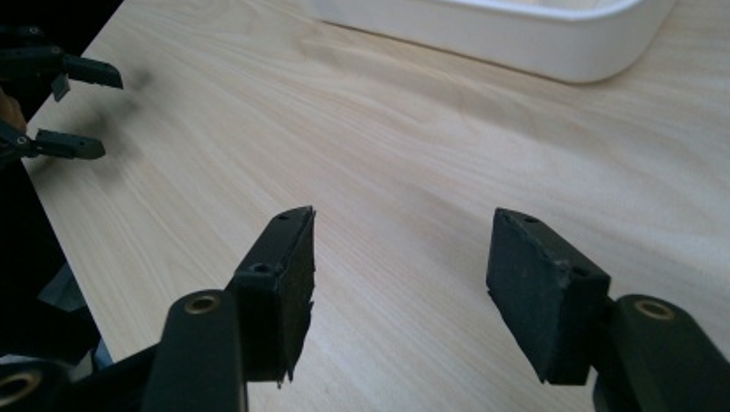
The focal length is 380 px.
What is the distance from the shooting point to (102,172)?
34.0 centimetres

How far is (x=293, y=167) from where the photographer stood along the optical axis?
23.6 centimetres

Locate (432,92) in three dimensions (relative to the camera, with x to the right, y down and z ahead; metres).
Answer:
(0.037, -0.063, 0.209)

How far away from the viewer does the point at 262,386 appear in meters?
0.191

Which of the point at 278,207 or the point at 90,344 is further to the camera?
the point at 90,344

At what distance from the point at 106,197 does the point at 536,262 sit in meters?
0.354

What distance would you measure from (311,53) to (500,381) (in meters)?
0.230

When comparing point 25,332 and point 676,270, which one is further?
point 25,332

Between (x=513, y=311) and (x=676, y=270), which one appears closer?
(x=513, y=311)

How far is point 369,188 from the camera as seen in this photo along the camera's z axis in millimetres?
205

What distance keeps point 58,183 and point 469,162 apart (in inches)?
15.64

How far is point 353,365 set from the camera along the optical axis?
175 mm

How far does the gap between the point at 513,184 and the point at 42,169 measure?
18.37 inches

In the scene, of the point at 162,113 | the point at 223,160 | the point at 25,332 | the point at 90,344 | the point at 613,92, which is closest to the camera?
the point at 613,92

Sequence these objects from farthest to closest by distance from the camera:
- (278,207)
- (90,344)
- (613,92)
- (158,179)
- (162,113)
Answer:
(90,344)
(162,113)
(158,179)
(278,207)
(613,92)

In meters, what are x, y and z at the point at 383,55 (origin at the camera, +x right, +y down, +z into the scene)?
(0.011, -0.093, 0.235)

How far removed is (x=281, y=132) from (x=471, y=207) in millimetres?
137

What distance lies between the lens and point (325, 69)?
255 millimetres

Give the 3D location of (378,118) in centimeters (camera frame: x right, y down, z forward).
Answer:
(0.8, -5.0, 22.0)

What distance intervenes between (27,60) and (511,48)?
36.4 cm

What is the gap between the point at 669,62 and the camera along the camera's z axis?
6.33 inches

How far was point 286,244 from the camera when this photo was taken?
81mm

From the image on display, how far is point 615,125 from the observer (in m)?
0.162
